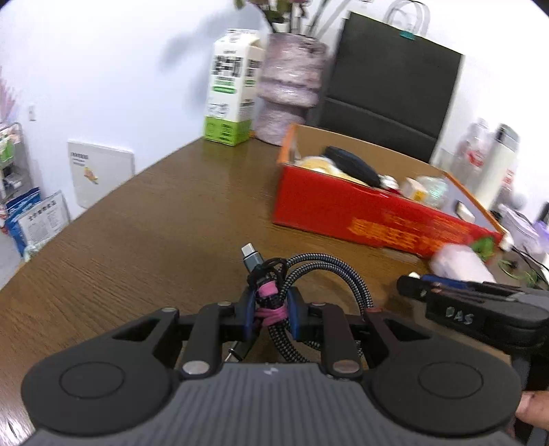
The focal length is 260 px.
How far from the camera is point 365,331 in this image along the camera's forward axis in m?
0.088

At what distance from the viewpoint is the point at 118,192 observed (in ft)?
0.945

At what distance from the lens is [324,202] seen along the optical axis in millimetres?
260

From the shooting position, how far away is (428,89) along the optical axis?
382mm

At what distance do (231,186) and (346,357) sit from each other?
1.005 feet

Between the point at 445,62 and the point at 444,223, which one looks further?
the point at 445,62

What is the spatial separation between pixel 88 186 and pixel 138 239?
949 mm

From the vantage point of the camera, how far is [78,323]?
0.466ft

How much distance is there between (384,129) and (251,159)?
0.901 ft

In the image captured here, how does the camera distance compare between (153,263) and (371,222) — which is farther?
(371,222)

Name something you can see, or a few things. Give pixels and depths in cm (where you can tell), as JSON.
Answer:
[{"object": "flower vase", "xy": [288, 89], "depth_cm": 44.8}, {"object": "milk carton", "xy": [233, 86], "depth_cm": 41.1}, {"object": "wooden table", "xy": [154, 233], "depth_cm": 24.1}, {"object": "box", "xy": [371, 213], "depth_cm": 25.9}, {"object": "coiled braided cable", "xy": [319, 271]}]

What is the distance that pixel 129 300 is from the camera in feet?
0.567

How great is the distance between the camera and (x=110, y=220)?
24.3 cm

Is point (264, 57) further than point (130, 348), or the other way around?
point (264, 57)

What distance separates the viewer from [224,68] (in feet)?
1.300

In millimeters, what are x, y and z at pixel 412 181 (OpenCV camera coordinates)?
(250, -87, 404)

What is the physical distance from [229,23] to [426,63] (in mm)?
474

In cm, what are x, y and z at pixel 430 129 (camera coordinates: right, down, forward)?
(31.9, -20.4, 42.0)
